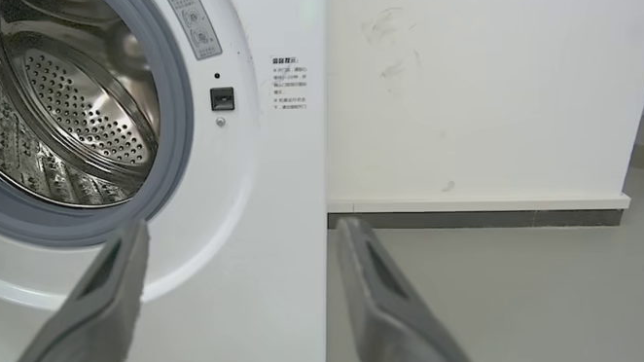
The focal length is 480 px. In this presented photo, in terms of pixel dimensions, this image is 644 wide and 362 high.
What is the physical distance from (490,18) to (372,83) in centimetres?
25.2

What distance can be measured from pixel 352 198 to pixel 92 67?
646 millimetres

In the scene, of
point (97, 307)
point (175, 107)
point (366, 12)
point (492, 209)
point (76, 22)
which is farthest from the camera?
point (492, 209)

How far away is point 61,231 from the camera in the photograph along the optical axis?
1.688 feet

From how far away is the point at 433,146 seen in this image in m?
1.128

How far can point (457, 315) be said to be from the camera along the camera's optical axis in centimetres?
92.2

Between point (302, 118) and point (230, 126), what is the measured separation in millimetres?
75

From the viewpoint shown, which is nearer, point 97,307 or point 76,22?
point 97,307

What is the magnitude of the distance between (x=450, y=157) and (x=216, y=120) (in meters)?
0.772

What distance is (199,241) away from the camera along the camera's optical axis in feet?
1.713

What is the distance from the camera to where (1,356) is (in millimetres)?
574

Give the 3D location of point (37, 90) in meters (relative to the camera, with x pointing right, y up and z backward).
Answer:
(-0.528, 0.172, -0.824)

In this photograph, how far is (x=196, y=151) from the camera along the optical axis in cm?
48.1

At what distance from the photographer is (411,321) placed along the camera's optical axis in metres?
0.085

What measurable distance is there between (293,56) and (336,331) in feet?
1.833

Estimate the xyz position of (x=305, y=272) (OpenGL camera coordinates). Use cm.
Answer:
(-1.9, -10.0, -52.4)

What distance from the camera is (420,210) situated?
1181mm

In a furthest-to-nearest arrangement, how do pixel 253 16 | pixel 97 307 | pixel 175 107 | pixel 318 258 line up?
pixel 318 258 > pixel 175 107 > pixel 253 16 > pixel 97 307

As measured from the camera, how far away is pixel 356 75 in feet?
3.476

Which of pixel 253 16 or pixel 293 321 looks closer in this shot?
pixel 253 16

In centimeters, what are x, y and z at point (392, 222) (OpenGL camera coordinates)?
(16.2, -9.9, -119.2)

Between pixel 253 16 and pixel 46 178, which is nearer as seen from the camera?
pixel 253 16

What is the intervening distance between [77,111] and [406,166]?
716 millimetres
